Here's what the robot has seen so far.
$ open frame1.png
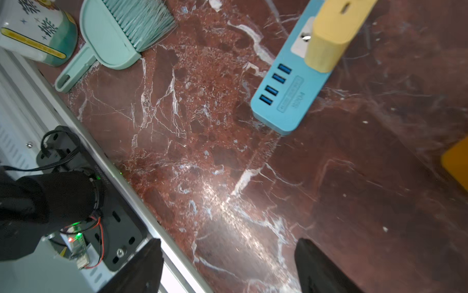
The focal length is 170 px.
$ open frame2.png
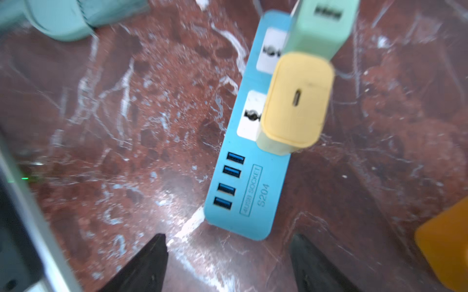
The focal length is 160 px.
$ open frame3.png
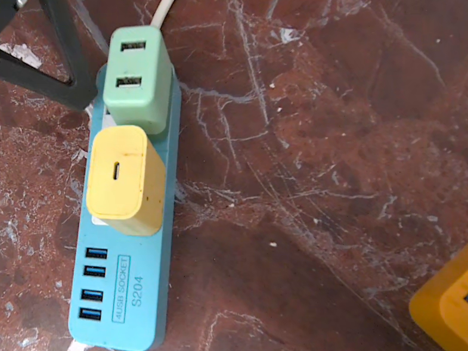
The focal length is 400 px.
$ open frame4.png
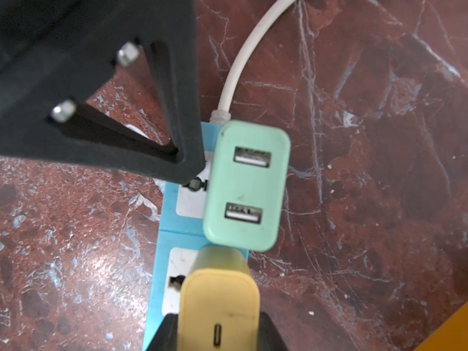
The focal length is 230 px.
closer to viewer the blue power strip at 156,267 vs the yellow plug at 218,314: the yellow plug
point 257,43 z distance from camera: 16.1 cm
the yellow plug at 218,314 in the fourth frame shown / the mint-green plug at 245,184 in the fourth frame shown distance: 4.2 cm
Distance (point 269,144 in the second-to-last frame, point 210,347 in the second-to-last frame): 11.6 cm
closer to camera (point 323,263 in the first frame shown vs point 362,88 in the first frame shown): point 323,263 in the first frame shown
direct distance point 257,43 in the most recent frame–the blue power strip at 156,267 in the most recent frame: 14.5 cm
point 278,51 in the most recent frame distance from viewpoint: 16.6 cm
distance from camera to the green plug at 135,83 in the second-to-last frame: 19.0 cm
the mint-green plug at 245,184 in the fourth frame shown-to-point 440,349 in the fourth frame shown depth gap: 7.6 cm
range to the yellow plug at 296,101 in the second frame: 7.9 cm
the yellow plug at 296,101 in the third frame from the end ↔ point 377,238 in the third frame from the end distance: 14.2 cm
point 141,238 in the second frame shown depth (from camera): 14.5 cm
